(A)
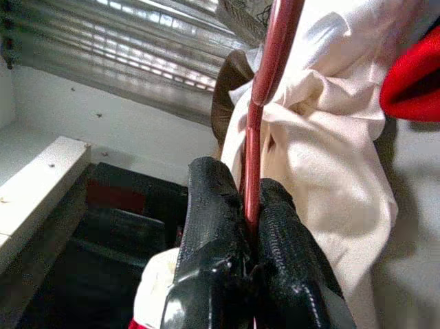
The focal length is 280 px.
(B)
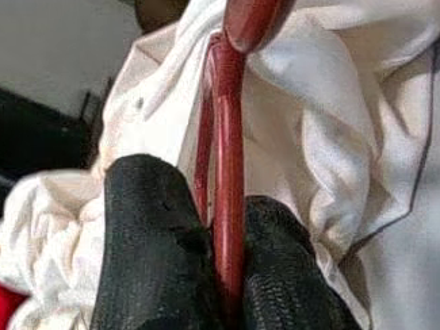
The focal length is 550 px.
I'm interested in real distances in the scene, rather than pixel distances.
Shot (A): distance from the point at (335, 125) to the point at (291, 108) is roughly 33 mm
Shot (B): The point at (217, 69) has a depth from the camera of 87 mm.
